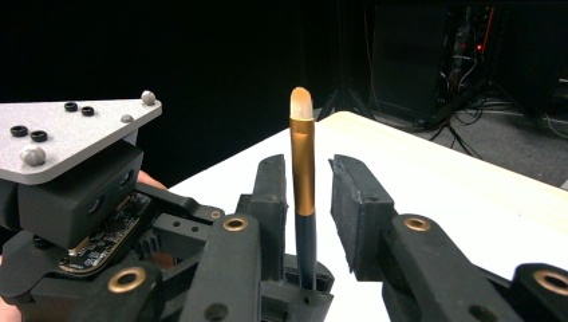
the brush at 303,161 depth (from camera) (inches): 3.2
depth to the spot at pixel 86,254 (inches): 4.7
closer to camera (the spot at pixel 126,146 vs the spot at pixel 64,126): spot at pixel 64,126
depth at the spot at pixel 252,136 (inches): 57.3
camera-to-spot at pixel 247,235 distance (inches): 2.6
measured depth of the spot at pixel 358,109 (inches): 62.3
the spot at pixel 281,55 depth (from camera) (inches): 55.7
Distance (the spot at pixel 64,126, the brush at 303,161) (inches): 3.4
